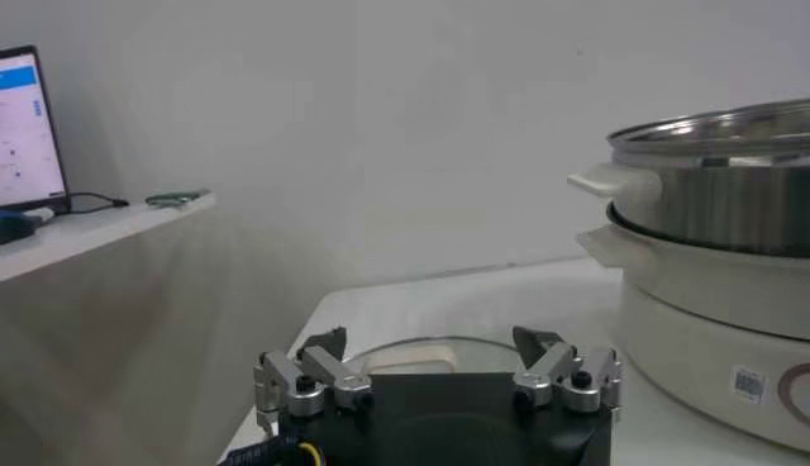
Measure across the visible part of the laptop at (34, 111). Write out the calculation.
Actual span ≈ 24.3 cm
Opposite edges: (34, 47), (34, 201)
Apparent span = 201 − 47 = 154 px
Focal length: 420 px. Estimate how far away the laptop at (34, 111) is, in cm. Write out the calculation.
Distance from the camera = focal length × actual span / apparent span = 420 × 24.3 / 154 = 66.3 cm
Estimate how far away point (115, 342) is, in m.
0.838
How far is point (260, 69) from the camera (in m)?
0.664
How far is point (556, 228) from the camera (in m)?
0.691
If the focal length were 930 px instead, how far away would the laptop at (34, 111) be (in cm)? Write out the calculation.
Distance from the camera = focal length × actual span / apparent span = 930 × 24.3 / 154 = 146.7 cm
